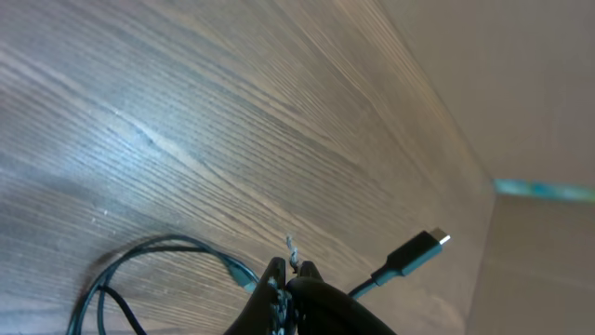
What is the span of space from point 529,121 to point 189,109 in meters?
0.65

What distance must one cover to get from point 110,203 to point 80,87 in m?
0.10

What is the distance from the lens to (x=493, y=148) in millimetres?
731

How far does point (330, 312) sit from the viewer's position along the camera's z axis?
2.44 inches

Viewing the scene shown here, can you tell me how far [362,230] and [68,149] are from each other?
40.2 centimetres

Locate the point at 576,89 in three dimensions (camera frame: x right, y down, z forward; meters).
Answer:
(0.460, -0.129, 0.494)

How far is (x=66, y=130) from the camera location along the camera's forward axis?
0.800 ft

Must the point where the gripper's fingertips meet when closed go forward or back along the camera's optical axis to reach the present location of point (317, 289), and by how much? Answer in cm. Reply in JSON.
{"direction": "back", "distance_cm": 2.4}

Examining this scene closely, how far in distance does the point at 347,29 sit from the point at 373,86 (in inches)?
3.92

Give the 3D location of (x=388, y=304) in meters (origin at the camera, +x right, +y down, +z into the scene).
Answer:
(0.165, 0.252, 0.555)

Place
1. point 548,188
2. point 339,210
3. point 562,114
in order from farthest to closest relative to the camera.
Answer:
point 548,188 → point 562,114 → point 339,210

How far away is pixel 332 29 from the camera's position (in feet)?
1.42

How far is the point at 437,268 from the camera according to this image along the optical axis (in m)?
0.67

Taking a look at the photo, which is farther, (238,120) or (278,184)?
(278,184)

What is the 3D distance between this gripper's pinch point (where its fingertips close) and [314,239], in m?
0.34

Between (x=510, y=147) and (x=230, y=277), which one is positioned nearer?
(x=230, y=277)

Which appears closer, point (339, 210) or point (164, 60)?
point (164, 60)

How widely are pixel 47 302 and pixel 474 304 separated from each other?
0.92 metres

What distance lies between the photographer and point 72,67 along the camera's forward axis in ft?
0.80

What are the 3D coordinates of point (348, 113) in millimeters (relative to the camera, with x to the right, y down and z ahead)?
(76, -84, 461)

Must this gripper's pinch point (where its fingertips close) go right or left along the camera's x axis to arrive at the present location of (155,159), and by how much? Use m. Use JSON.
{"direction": "left", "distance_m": 0.136}

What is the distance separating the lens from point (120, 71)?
0.27 metres

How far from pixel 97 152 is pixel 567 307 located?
95.8 cm

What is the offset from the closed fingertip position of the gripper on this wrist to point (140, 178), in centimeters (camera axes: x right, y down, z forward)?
(-14.6, -2.4, 18.6)

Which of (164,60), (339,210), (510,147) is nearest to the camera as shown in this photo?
(164,60)

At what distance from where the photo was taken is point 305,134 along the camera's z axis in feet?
1.34

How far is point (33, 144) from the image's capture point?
0.759ft
